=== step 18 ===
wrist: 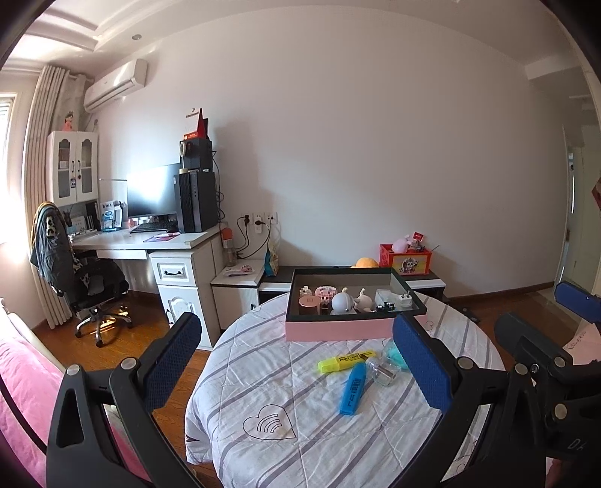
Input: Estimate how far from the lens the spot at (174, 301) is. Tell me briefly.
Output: The spot at (174, 301) is at a depth of 120.9 cm.
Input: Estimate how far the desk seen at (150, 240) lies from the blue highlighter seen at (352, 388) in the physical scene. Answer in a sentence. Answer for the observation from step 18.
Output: A string stretched from the blue highlighter seen at (352, 388) to the desk seen at (150, 240) would measure 133.9 cm.
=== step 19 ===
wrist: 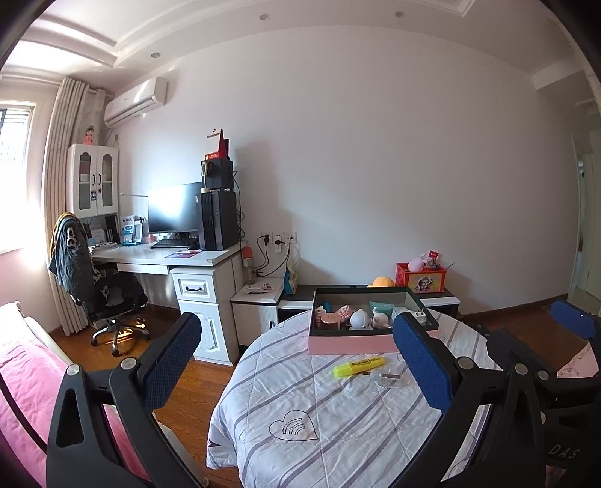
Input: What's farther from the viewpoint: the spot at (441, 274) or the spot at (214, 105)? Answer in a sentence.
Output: Of the spot at (441, 274) and the spot at (214, 105), the camera is farther from the spot at (214, 105).
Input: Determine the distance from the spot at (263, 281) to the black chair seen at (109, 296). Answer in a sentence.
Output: The distance separating the spot at (263, 281) and the black chair seen at (109, 296) is roughly 121.9 cm.
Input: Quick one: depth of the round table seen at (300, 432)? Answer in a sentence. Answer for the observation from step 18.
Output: Relative to the camera, the round table seen at (300, 432) sits at a depth of 22.1 cm.
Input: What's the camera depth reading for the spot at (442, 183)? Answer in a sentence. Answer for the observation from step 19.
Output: The spot at (442, 183) has a depth from the camera of 142.2 cm.
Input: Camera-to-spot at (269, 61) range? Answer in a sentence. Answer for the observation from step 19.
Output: Measured from the camera, the spot at (269, 61) is 142.8 cm away.
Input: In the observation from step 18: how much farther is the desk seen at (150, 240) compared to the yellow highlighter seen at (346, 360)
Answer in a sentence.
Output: With the yellow highlighter seen at (346, 360) set to zero depth, the desk seen at (150, 240) sits at 85.0 cm.
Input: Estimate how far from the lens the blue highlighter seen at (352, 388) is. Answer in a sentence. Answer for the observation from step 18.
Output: The blue highlighter seen at (352, 388) has a depth from the camera of 27.8 cm.
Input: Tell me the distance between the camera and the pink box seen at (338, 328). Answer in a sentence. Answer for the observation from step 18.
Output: The estimated depth of the pink box seen at (338, 328) from the camera is 40.4 cm.
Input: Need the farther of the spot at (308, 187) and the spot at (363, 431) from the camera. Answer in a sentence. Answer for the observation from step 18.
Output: Of the spot at (308, 187) and the spot at (363, 431), the one farther from the camera is the spot at (308, 187).
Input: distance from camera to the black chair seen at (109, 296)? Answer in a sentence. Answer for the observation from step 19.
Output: The black chair seen at (109, 296) has a depth from the camera of 128.1 cm.
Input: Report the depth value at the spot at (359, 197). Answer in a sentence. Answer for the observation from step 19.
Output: The z-distance from the camera to the spot at (359, 197) is 153.3 cm.
